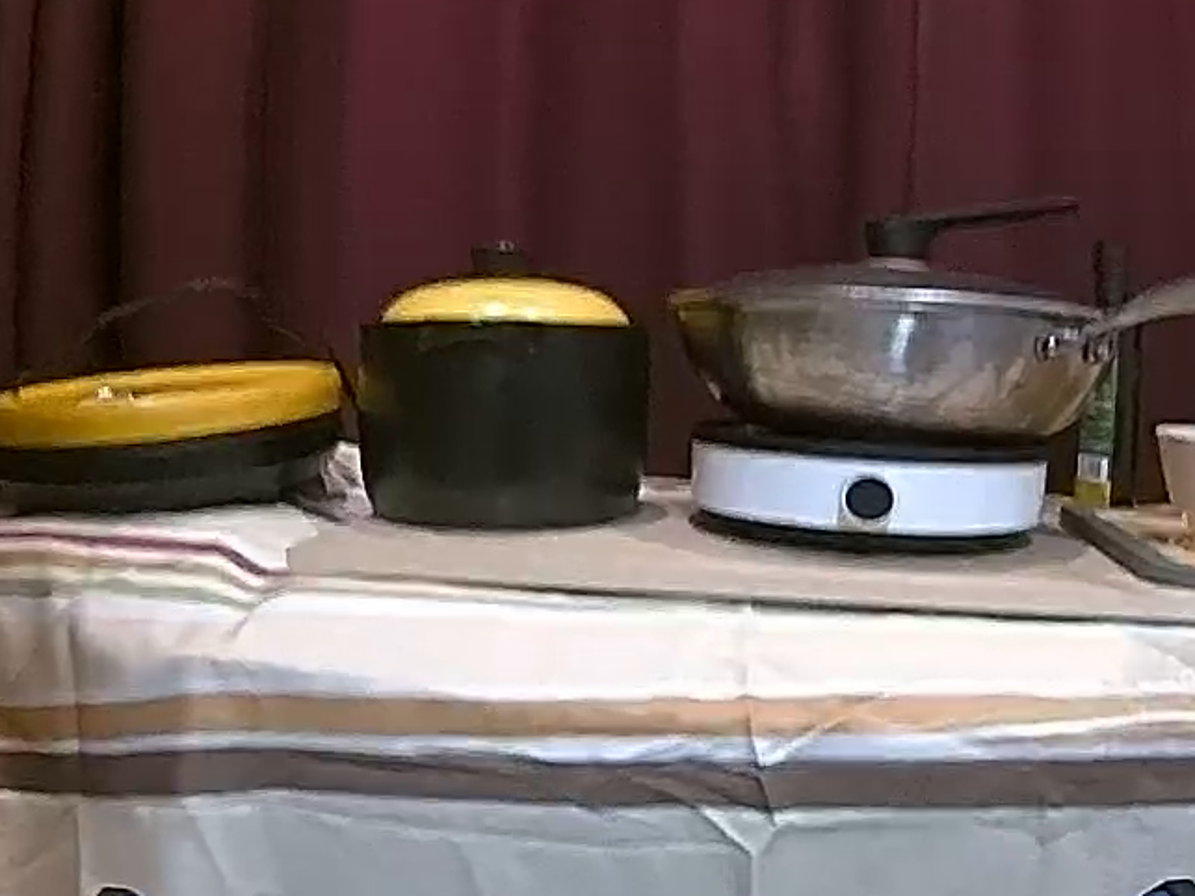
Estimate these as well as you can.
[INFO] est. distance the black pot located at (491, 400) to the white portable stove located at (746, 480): 179 mm.
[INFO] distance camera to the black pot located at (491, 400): 760 mm.
